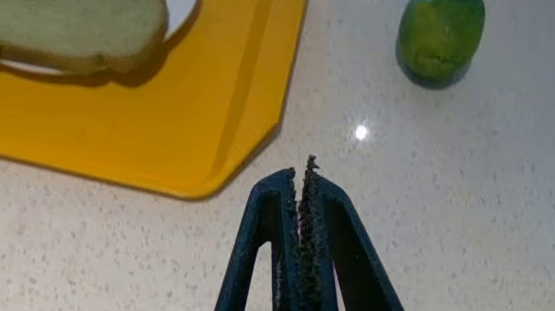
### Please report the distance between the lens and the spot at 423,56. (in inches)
18.8

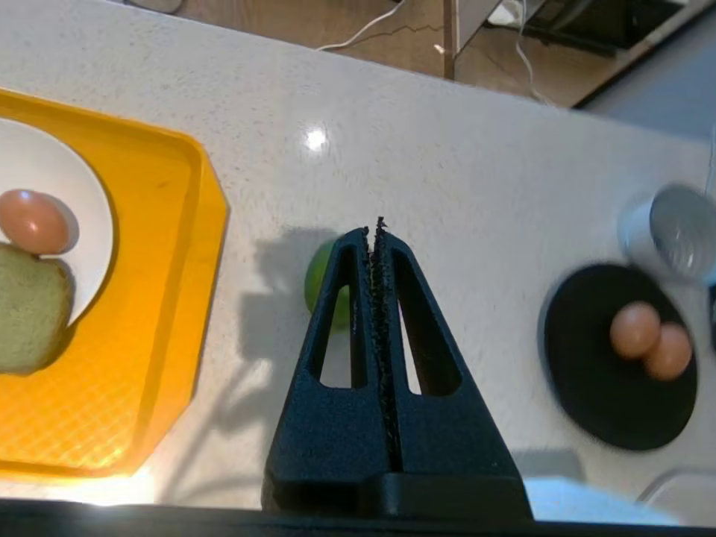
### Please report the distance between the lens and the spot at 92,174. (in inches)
15.1

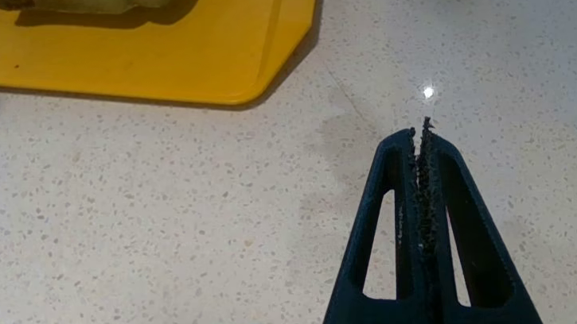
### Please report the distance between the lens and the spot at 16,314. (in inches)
12.9

